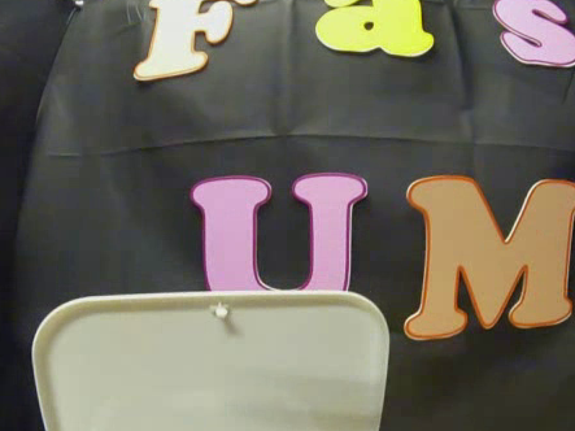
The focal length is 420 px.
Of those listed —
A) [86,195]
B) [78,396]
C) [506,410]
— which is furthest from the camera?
[86,195]

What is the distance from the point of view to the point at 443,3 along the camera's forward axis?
28.82 inches

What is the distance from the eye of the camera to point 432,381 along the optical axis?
638 mm

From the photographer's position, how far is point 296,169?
0.712 metres

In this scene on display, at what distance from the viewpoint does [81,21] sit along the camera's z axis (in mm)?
918

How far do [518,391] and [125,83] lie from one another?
1073 mm

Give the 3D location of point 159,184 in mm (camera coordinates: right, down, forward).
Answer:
(-244, -72, 760)

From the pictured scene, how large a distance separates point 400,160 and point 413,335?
1.114 feet

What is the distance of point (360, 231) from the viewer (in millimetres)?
675

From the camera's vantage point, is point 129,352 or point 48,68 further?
point 48,68

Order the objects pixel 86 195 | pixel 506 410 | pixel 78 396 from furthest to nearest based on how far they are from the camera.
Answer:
pixel 86 195 > pixel 506 410 > pixel 78 396

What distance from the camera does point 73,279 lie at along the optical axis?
0.757 metres

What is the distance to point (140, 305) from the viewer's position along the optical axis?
16.6 cm

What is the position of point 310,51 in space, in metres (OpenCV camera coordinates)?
(0.049, -0.376, 0.762)

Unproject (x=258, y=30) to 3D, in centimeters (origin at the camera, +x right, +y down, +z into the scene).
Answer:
(-5.4, -45.4, 79.7)

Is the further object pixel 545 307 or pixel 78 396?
pixel 545 307

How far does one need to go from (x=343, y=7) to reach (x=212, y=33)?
28.6 cm

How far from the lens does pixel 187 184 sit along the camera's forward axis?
74.8 centimetres

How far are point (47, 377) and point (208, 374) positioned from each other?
3.10 inches

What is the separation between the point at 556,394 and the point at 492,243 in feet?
1.175

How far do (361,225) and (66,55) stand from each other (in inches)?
34.68

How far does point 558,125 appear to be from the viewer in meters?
0.629

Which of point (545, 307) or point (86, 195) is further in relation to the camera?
point (86, 195)
